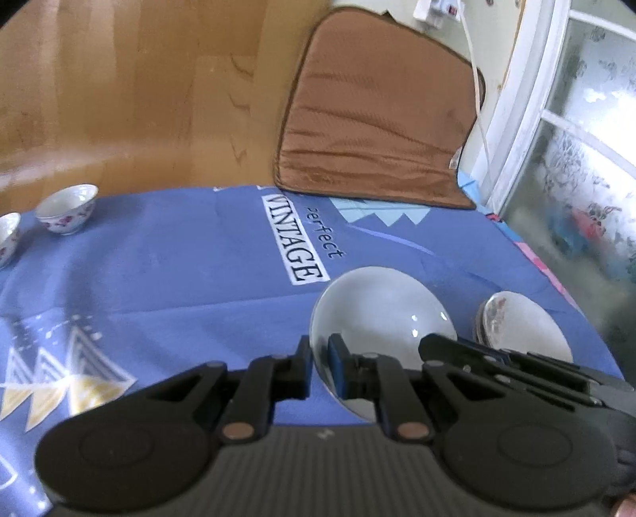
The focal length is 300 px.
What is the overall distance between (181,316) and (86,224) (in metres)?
0.203

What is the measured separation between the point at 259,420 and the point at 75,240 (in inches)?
12.86

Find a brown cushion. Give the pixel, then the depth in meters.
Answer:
[378,119], 0.436 meters

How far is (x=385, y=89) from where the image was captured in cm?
40.1

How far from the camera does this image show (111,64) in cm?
25.1

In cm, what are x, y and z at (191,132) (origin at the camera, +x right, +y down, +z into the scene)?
(-19.9, -20.8, 37.3)

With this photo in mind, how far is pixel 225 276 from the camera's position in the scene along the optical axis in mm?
251

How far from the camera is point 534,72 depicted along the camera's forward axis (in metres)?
0.398

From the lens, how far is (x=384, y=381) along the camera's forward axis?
87 millimetres

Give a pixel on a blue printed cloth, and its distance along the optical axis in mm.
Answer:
(179, 278), 237 mm

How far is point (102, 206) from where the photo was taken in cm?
29.6

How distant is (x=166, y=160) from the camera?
0.378m

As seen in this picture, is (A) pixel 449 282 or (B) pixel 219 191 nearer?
(A) pixel 449 282

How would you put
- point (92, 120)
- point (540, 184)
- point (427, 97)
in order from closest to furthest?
point (92, 120) < point (427, 97) < point (540, 184)

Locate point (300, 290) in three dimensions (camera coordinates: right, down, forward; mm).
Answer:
(-21, 15, 253)

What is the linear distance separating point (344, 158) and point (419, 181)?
15.4 cm

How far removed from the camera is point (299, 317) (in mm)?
231

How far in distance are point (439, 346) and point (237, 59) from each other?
0.423 m

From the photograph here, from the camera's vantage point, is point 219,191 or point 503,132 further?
point 503,132

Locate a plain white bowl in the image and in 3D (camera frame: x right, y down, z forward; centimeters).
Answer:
(382,306), at (3.5, 2.1, 17.9)
